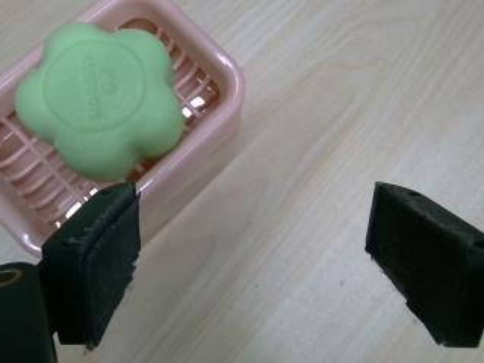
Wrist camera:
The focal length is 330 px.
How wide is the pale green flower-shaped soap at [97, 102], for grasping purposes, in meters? 0.063
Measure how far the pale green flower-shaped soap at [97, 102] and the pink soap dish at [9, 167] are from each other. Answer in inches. 2.5
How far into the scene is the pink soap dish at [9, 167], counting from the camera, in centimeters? 15.1
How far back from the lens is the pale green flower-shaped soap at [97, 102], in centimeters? 12.4
